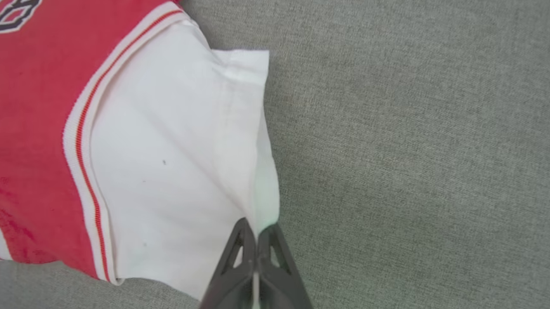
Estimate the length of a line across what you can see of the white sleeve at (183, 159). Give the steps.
Actual size ≈ 13.7 cm
Opposite edges: (173, 25), (194, 296)
Apparent size = sqrt((194 - 173)^2 + (296 - 25)^2) = 272 px
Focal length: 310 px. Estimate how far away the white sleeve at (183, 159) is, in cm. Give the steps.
Distance from the camera = focal length * actual size / apparent size = 310 * 13.7 / 272 = 15.6 cm
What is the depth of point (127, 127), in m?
0.15
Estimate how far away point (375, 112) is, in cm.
16.3
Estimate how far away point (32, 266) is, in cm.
19.1
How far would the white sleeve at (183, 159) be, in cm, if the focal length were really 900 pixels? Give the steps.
Distance from the camera = focal length * actual size / apparent size = 900 * 13.7 / 272 = 45.3 cm
